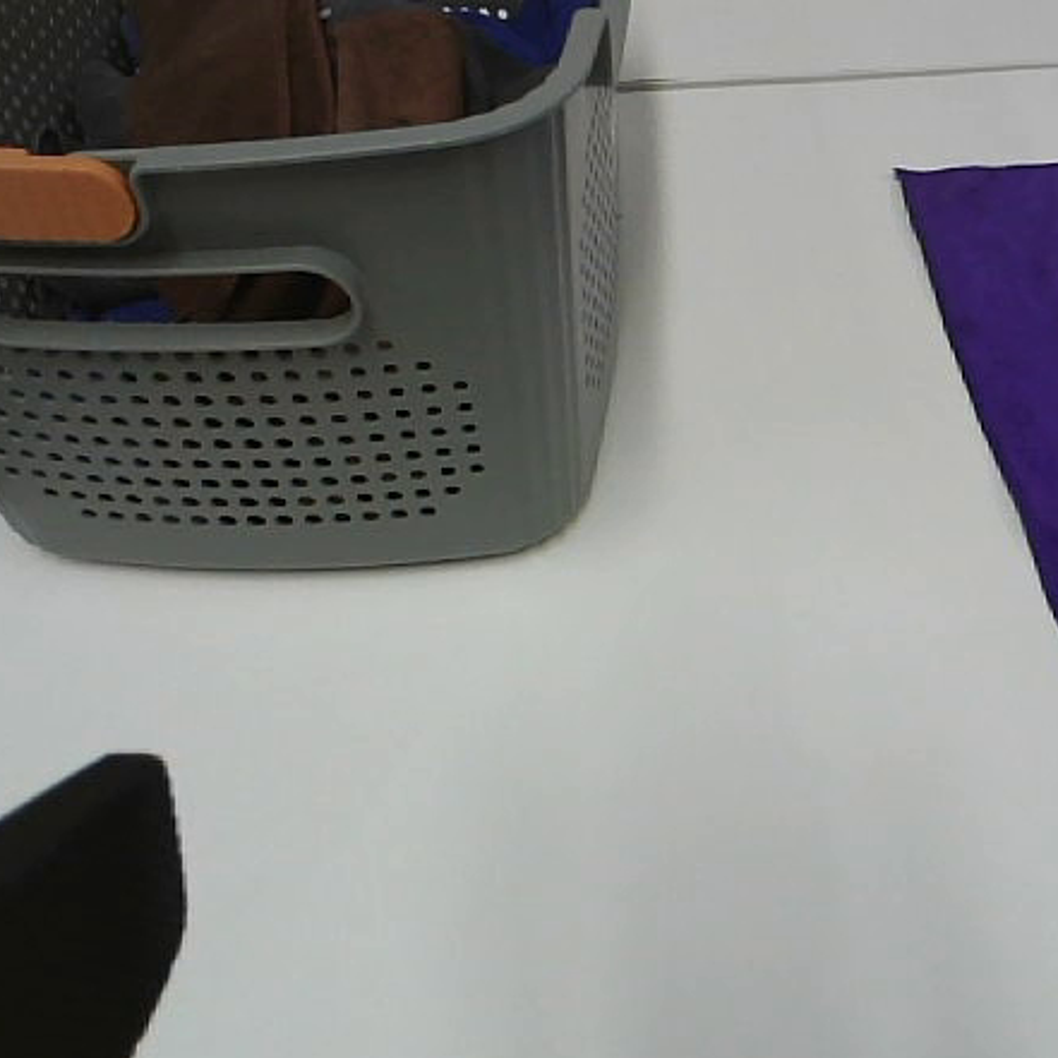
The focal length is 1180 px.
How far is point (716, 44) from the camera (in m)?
0.729
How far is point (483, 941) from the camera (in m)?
0.360
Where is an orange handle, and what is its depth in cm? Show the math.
Position in the image: (8, 195)
Endpoints: (12, 240), (17, 149)
Size in pixels = √((17 - 12)² + (240 - 149)²) = 91 px
Real size ≈ 2.4 cm
Distance = focal length × real size / size in pixels = 1180 × 2.4 / 91 = 31.1 cm
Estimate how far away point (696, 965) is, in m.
0.352
